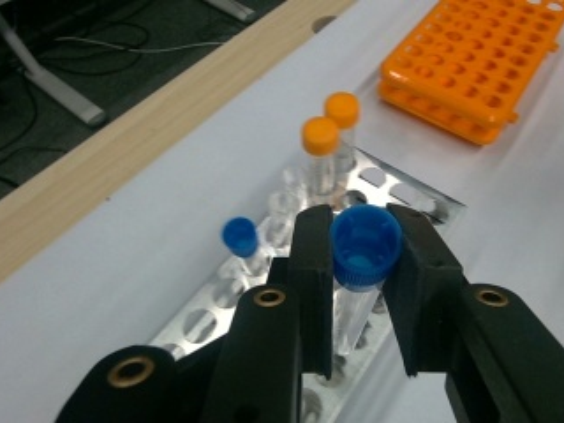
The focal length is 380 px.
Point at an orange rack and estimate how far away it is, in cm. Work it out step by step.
Location: (467, 60)
Opposite edges: (421, 21), (531, 76)
Span in the image = √((531 - 421)² + (76 - 21)²) = 123 px
True span ≈ 12.2 cm
Distance from the camera = focal length · true span / span in the image = 380 · 12.2 / 123 = 37.7 cm
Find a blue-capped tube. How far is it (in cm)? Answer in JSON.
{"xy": [363, 252], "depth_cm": 10.0}
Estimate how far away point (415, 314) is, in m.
0.079
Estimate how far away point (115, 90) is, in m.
1.369
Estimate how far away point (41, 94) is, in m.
1.355
